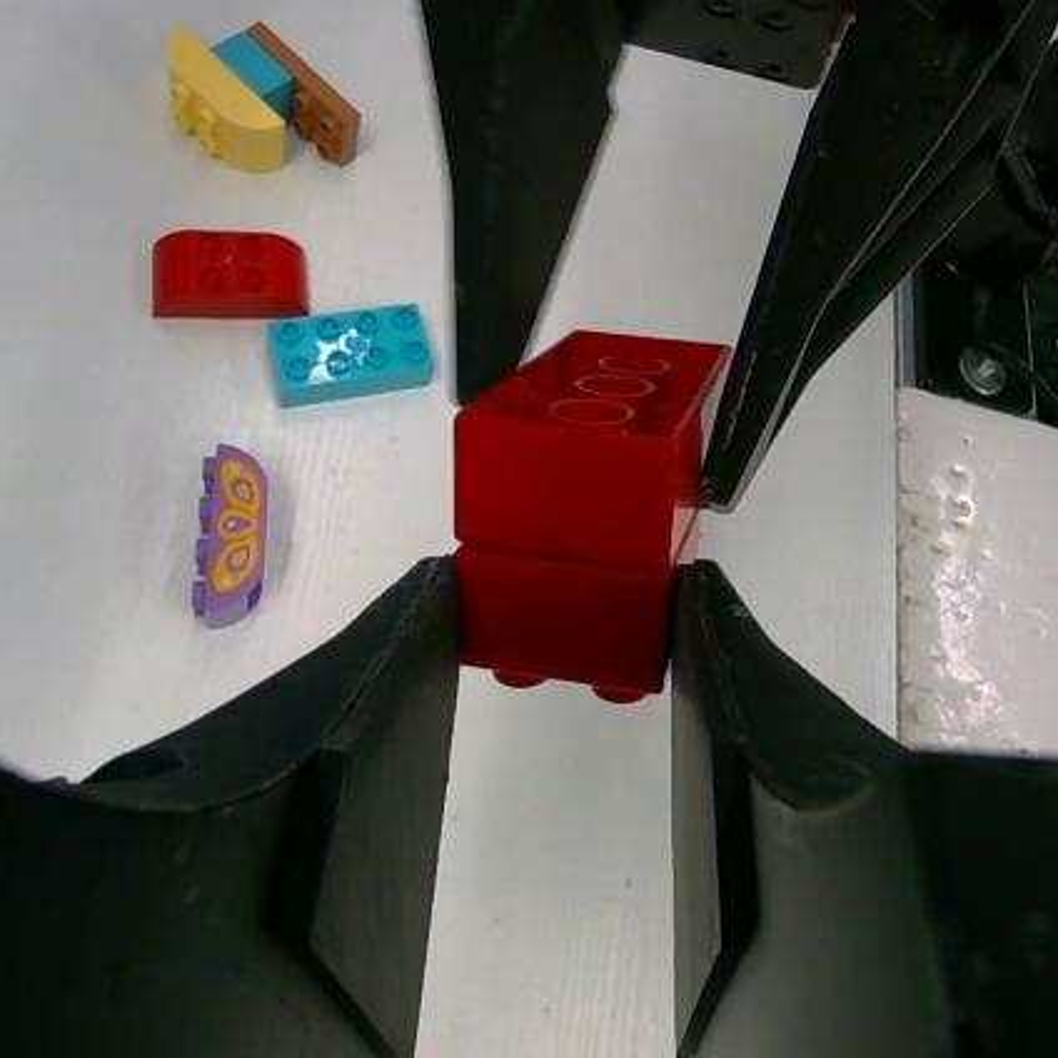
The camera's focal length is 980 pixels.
- Estimate the purple brick's real width, not how big it looks in the image.
- 2.1 centimetres
- What's the real length of the purple brick, longest dimension?
- 6.3 centimetres
